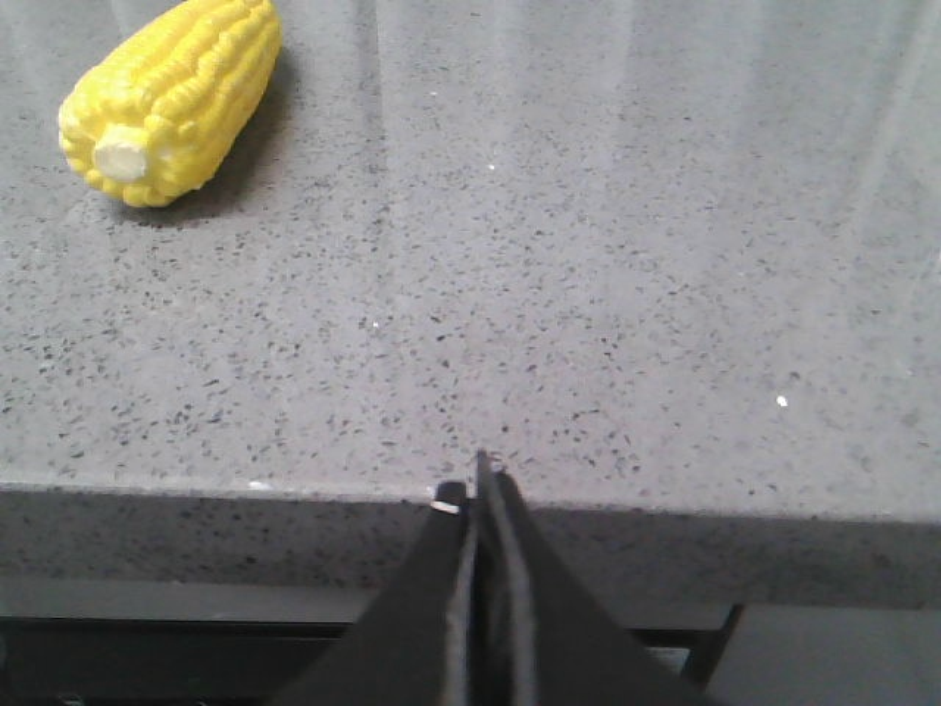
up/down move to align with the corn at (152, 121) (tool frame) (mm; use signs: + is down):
-54
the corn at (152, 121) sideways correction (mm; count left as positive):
102
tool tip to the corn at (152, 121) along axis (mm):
138
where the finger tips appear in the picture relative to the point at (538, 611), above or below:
above
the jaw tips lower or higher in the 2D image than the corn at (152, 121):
lower
